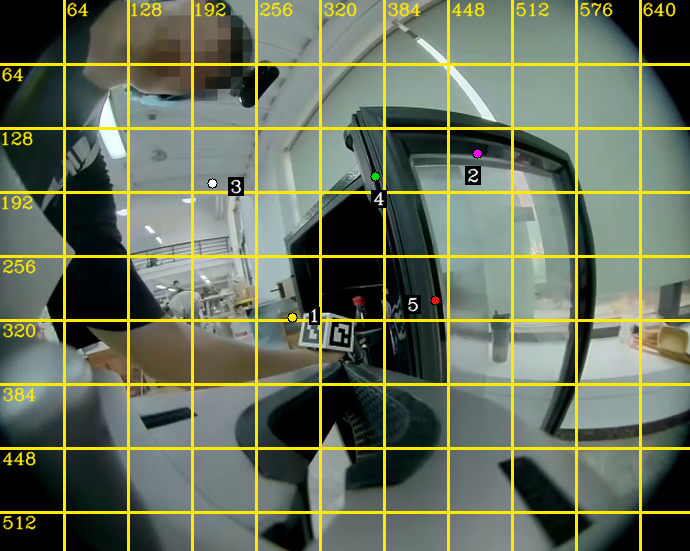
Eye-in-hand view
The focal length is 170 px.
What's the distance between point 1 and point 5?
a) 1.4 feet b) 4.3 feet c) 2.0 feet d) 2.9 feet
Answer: b)
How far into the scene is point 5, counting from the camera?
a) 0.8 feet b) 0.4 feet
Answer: b)
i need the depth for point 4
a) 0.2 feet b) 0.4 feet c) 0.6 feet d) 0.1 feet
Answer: b)
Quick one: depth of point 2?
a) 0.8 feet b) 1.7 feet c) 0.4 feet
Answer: c)
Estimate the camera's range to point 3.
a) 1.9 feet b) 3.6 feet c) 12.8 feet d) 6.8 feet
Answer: d)
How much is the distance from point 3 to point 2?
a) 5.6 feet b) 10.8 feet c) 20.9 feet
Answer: b)
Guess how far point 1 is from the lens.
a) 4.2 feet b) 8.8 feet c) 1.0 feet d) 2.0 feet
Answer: a)
